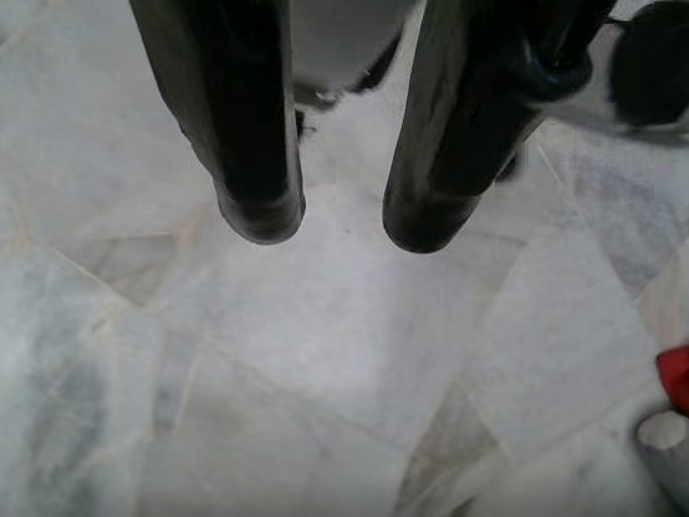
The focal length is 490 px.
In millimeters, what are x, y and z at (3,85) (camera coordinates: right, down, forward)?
(-393, -200, 561)

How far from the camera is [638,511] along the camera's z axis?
78.6 cm

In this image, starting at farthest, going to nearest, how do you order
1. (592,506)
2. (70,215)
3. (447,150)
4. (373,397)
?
(592,506) > (373,397) > (70,215) > (447,150)

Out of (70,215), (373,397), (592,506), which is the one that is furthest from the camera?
(592,506)

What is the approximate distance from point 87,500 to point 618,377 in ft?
2.468

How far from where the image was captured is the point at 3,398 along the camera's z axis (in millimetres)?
583

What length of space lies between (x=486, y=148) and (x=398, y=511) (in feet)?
2.378

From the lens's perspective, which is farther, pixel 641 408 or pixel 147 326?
pixel 641 408

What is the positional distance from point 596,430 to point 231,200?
81.9 cm

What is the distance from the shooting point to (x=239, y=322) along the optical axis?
2.061 feet

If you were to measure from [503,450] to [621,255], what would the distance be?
333 mm

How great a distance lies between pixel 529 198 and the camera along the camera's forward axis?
0.688 meters

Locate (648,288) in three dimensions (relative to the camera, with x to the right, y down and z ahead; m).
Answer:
(0.453, 0.046, 0.737)

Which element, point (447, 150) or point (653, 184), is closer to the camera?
point (447, 150)

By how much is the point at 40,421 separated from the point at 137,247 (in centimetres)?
24.2

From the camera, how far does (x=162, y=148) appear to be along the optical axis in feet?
1.963

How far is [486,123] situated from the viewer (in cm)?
6.2

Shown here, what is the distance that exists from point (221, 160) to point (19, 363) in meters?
0.653

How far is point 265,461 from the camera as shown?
0.645 m

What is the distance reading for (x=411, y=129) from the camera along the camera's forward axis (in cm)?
7.8

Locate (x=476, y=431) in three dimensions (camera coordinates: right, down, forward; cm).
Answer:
(18.8, 24.6, 70.1)

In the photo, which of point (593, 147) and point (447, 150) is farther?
point (593, 147)

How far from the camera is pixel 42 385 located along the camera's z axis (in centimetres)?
59.0
